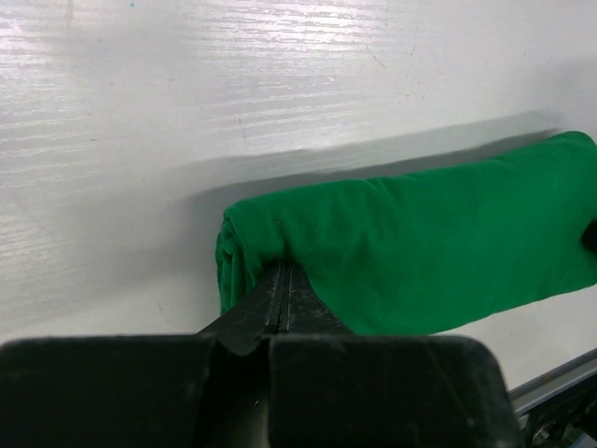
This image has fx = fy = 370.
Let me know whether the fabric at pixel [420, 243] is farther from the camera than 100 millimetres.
yes
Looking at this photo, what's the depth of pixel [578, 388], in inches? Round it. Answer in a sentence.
Seen from the camera, pixel [578, 388] lies at a depth of 16 inches.
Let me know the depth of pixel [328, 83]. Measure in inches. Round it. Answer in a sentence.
Pixel [328, 83] lies at roughly 6 inches from the camera.
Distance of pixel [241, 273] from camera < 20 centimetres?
yes
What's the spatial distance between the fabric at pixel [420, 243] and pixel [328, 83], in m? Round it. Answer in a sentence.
In the real scene, the fabric at pixel [420, 243] and pixel [328, 83] are separated by 0.08 metres, point to point.
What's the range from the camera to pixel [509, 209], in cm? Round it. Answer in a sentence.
From the lens, pixel [509, 209] is about 18 centimetres away.
